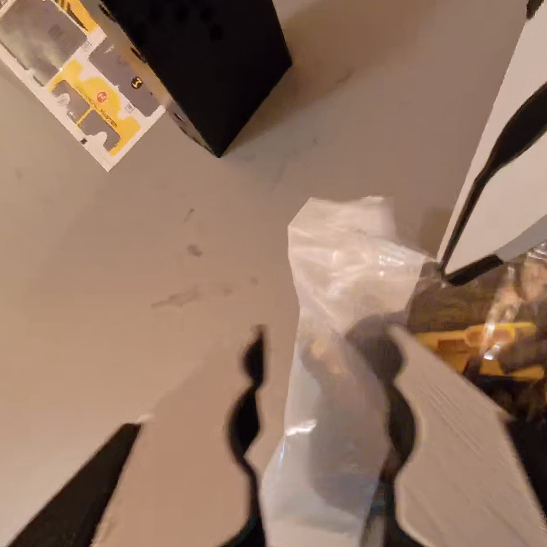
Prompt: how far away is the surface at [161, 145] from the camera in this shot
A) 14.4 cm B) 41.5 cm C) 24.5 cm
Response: C

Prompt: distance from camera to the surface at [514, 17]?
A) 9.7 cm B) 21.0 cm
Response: B

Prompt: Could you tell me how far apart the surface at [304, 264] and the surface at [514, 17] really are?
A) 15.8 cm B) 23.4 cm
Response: A

